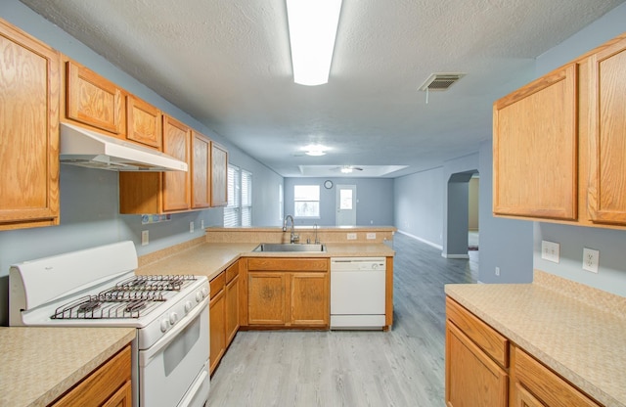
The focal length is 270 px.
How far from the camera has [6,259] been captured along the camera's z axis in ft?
4.17

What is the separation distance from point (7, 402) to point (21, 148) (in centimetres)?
87

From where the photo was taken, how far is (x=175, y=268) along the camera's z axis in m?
2.24

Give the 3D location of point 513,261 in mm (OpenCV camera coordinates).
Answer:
(2846, 828, 3875)

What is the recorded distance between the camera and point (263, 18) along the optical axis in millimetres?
1425

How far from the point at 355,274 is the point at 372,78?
1.90 meters

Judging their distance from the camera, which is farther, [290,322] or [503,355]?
[290,322]

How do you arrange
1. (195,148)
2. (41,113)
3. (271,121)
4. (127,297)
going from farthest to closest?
(271,121)
(195,148)
(127,297)
(41,113)

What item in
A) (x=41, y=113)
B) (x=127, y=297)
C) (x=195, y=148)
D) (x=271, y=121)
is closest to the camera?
(x=41, y=113)

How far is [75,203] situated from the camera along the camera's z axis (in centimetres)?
165

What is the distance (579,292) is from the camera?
1531mm

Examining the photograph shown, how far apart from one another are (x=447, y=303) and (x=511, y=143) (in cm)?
108

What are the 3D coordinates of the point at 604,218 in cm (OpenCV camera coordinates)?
(120, 6, 112)

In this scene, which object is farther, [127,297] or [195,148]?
[195,148]

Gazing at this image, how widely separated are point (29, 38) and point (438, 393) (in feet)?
10.2

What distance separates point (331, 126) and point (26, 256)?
2964 millimetres

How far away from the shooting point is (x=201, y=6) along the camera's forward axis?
4.40ft

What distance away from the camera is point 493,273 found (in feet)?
14.1

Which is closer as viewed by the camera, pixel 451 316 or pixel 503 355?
pixel 503 355

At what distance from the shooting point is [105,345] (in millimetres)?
1095

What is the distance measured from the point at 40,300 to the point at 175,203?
3.36 ft

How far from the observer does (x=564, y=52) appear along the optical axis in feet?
5.45

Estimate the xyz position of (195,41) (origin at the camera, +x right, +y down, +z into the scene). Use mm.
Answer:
(-707, -970, 1633)
